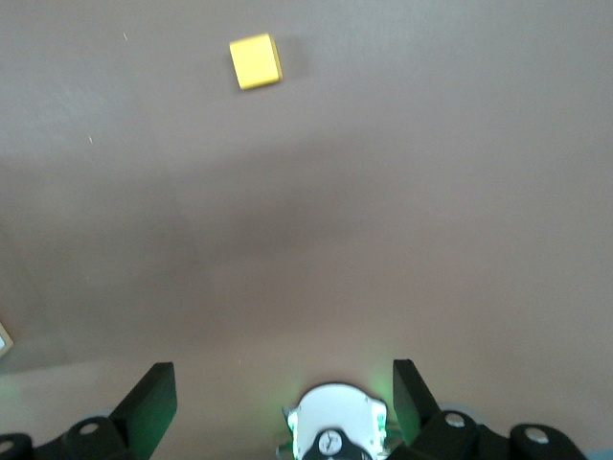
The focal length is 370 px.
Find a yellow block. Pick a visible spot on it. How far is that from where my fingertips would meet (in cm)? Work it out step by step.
Where the fingertips would meet: at (284, 366), depth ≈ 16.4 cm
Yellow block: at (254, 53), depth ≈ 44.3 cm
Ahead = object depth - fingertip depth = 44.3 - 16.4 = 27.9 cm
Right of the fingertips ≈ -5.5 cm
Down from the fingertips ≈ -27.4 cm
Total distance = sqrt(ahead^2 + right^2 + down^2) = sqrt(27.9^2 + (-5.5)^2 + (-27.4)^2) = 39.5 cm
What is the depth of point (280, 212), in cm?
56.3
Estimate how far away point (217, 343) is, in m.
0.665
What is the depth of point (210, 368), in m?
0.690
